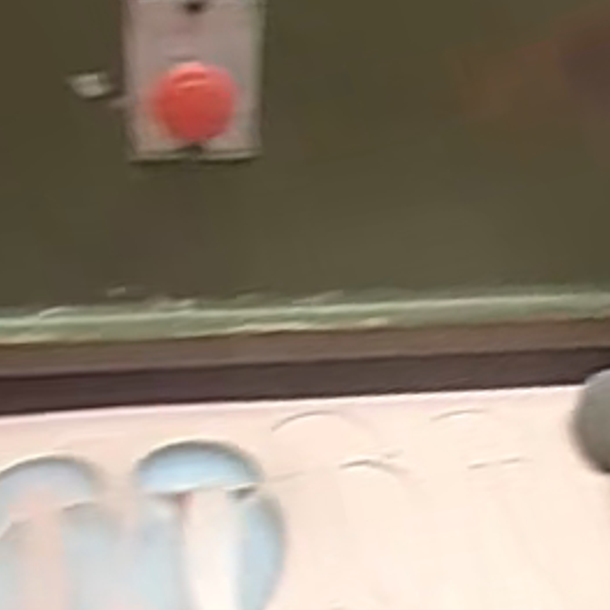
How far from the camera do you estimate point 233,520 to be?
0.710m

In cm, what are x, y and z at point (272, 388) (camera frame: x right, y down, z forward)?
(-1.8, 4.7, 79.6)

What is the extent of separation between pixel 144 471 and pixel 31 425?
0.083 m

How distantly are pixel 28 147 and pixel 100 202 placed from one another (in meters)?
0.050

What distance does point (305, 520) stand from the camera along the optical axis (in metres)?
0.725

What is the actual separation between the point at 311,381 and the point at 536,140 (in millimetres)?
183

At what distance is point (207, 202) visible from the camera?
2.577 ft

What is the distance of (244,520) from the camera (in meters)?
0.712

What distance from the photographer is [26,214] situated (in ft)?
2.423

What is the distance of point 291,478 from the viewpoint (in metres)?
0.746

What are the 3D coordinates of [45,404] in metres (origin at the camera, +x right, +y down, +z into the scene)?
(-0.142, 0.055, 0.777)

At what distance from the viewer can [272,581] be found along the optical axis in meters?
0.679

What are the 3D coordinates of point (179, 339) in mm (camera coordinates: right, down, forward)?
(-68, 19, 768)

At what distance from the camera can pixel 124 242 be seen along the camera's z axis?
0.762 m

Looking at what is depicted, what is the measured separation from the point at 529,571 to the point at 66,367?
27.0 cm

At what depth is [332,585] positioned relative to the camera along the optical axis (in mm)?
682
